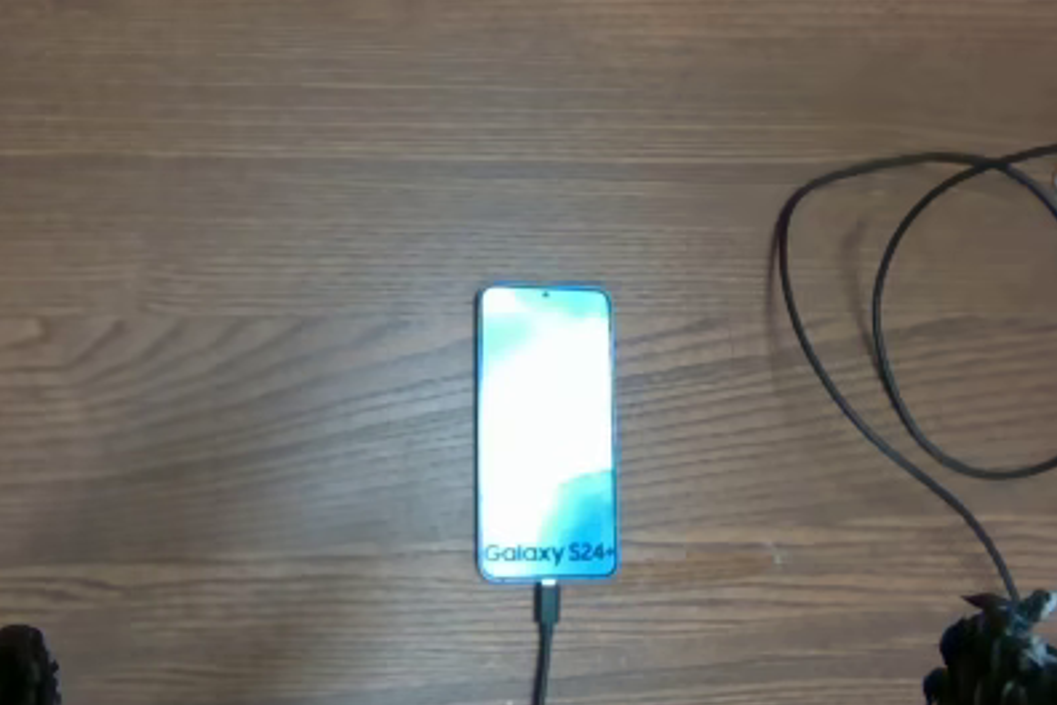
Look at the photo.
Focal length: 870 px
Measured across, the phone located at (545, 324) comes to three inches.
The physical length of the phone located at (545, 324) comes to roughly six inches.
